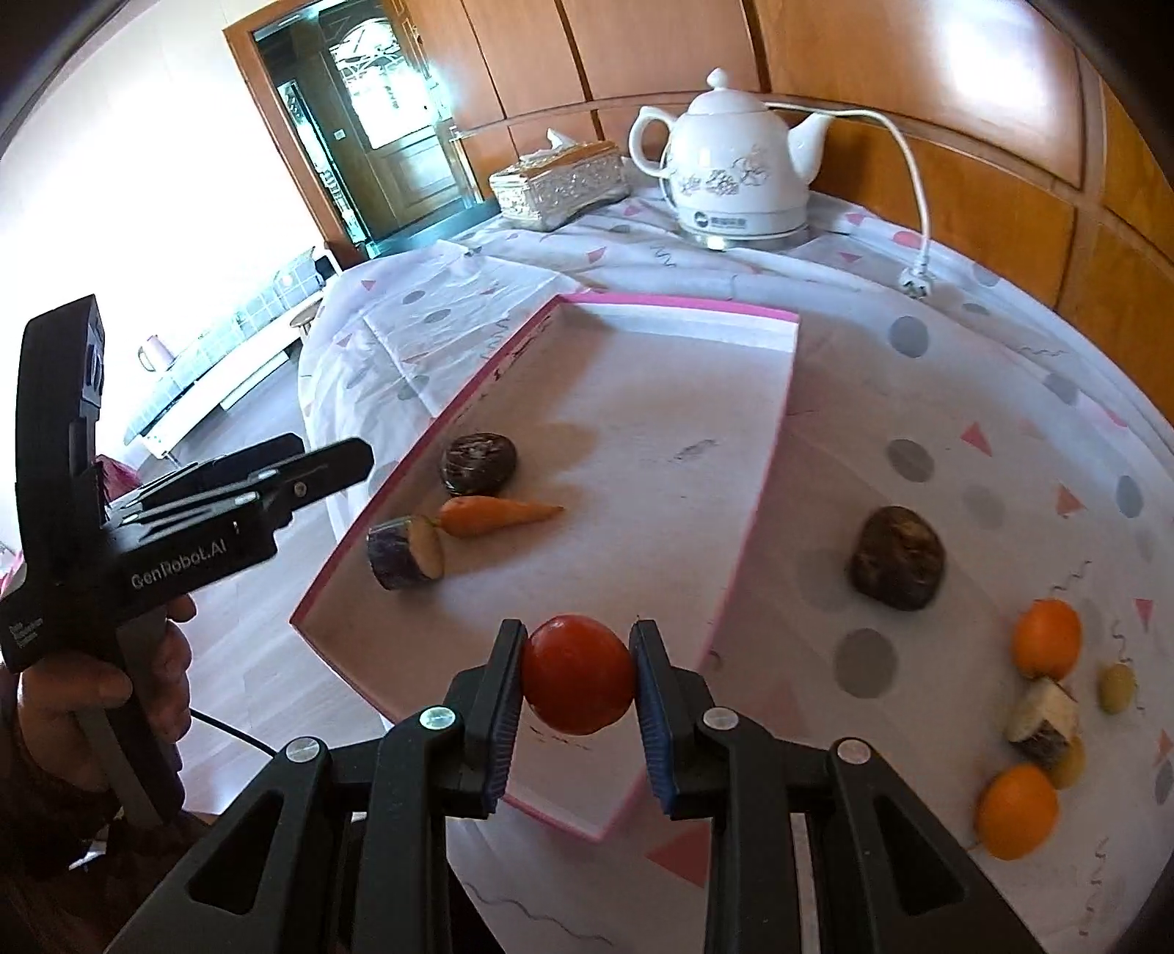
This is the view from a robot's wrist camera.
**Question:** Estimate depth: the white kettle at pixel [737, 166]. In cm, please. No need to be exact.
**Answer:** 30 cm or so.

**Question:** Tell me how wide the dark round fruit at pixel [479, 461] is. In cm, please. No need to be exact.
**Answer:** roughly 4 cm

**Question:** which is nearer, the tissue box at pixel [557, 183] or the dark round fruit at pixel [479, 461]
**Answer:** The dark round fruit, I think.

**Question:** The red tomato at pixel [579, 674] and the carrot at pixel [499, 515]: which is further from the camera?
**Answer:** Probably the carrot.

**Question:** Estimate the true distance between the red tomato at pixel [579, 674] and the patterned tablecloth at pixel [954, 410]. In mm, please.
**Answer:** It comes to 278 mm.

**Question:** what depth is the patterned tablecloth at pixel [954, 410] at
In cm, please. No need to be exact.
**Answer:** It's about 20 cm away.

